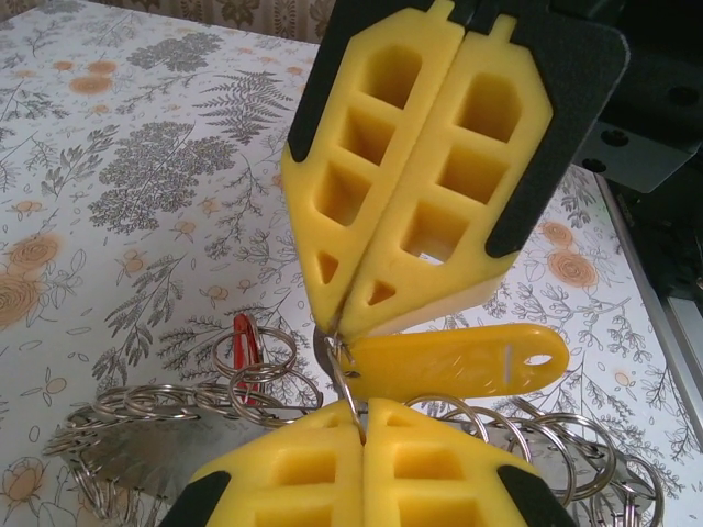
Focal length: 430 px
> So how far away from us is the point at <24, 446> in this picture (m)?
around 0.207 m
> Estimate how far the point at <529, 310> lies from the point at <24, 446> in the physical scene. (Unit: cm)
around 30.9 cm
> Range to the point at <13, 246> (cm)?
around 28.8 cm
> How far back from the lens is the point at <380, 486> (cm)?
around 6.0 cm
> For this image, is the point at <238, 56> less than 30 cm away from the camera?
no
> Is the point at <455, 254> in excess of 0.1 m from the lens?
no
